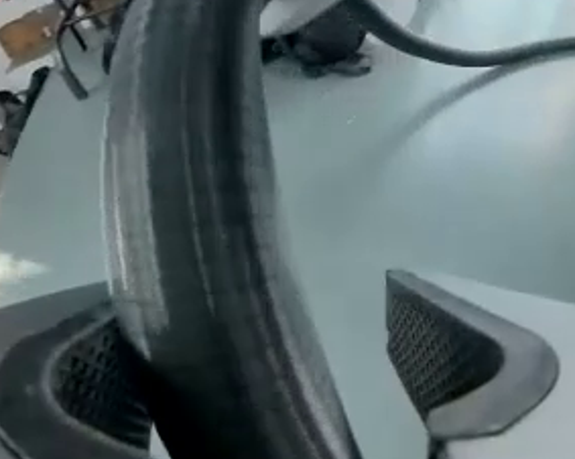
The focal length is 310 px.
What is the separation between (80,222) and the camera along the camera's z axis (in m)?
0.50

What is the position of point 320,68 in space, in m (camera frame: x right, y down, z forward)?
(0.072, -0.341, 0.590)

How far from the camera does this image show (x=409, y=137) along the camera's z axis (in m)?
0.51

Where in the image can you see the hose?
(210, 220)

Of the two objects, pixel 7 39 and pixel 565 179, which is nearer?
pixel 565 179

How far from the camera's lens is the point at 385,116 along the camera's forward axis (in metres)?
0.54

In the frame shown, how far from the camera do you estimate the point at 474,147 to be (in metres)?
0.48

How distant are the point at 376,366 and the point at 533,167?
41.0 cm

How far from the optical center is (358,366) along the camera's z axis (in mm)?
376

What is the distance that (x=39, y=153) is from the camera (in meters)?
0.59

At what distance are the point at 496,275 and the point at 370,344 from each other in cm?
19.6

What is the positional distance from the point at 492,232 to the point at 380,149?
22.3cm

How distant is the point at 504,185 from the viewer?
0.44 metres

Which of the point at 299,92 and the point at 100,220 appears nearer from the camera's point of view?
the point at 100,220

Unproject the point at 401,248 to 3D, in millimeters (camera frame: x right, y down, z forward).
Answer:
(158, 32, 432)

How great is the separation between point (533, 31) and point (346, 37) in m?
0.59

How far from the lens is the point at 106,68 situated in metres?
0.56

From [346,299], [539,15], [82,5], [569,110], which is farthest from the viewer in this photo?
[82,5]
